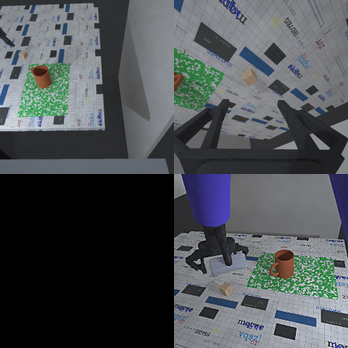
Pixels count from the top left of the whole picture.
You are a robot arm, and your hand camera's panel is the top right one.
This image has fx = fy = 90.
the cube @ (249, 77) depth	22.9 cm.
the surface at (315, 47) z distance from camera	25.8 cm.
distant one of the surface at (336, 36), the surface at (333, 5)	The surface at (336, 36).
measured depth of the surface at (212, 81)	24.3 cm.
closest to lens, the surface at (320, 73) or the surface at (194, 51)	The surface at (194, 51).
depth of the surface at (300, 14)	19.7 cm.
